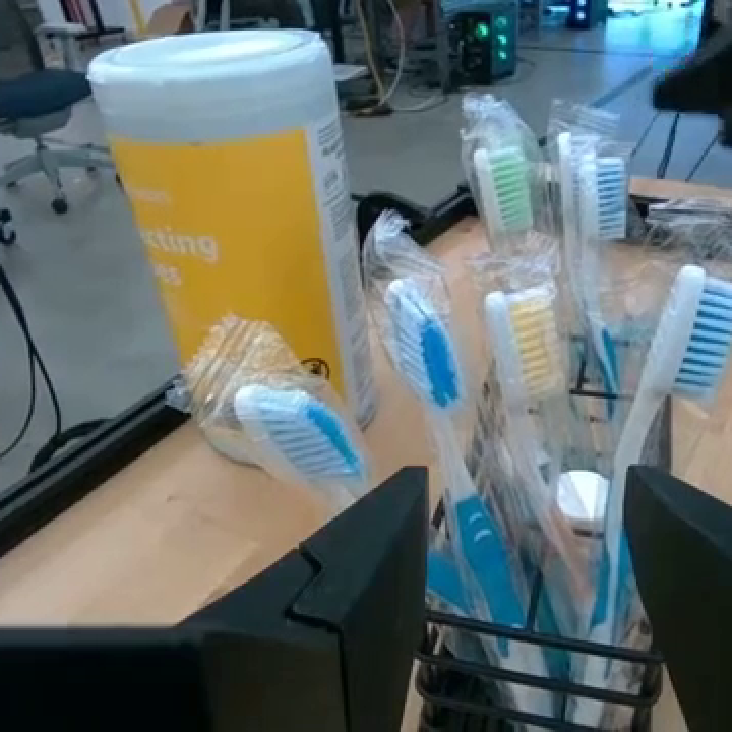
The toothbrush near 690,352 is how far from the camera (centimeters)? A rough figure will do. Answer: 15
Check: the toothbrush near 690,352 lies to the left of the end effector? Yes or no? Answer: No.
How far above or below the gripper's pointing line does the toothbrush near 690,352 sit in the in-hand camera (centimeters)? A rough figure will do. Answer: up: 1
